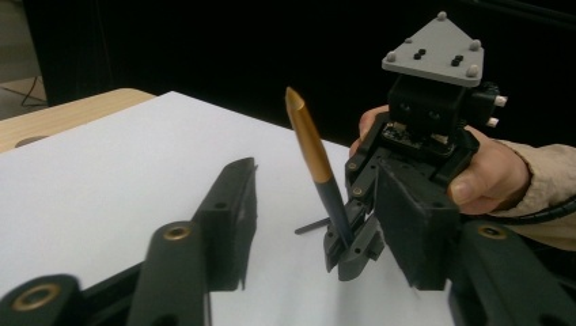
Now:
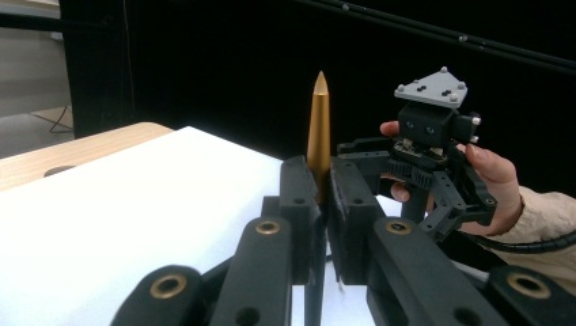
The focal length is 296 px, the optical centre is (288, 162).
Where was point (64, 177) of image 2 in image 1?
[37, 148]
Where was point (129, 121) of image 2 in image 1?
[106, 88]
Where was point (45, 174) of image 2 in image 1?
[16, 145]
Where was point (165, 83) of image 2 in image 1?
[142, 48]
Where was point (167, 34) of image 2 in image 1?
out of view
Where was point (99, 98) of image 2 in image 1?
[72, 66]
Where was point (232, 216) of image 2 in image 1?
hidden
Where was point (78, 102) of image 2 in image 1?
[48, 71]
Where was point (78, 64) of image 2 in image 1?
[42, 27]
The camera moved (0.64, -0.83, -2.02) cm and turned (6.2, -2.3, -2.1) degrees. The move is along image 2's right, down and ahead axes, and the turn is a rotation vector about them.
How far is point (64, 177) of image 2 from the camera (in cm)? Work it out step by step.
In image 1: (37, 148)
Lens distortion: small
Corrected for the turn = (37, 148) rotated by (-6.2, 2.3, 2.1) degrees = (57, 171)
Shift in x = 57 - 64 = -7 px, too small to triangulate
Depth by eye ≈ 36.7 cm
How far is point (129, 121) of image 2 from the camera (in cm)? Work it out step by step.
In image 1: (106, 88)
Lens distortion: small
Corrected for the turn = (106, 88) rotated by (-6.2, 2.3, 2.1) degrees = (128, 116)
Shift in y = 116 - 121 = -5 px, too small to triangulate
Depth by eye ≈ 141.0 cm
